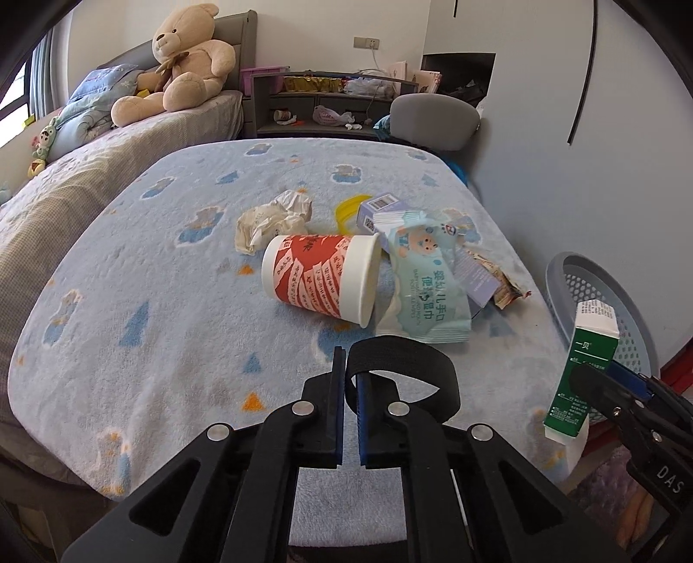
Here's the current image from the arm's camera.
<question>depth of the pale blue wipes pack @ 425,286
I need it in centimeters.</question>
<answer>18.6 cm</answer>
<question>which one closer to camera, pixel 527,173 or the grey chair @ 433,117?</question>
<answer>pixel 527,173</answer>
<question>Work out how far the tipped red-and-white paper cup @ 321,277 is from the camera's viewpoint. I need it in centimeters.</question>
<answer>17.4 cm</answer>
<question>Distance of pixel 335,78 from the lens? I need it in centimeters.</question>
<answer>127.1 cm</answer>
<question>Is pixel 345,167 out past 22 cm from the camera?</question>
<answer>yes</answer>
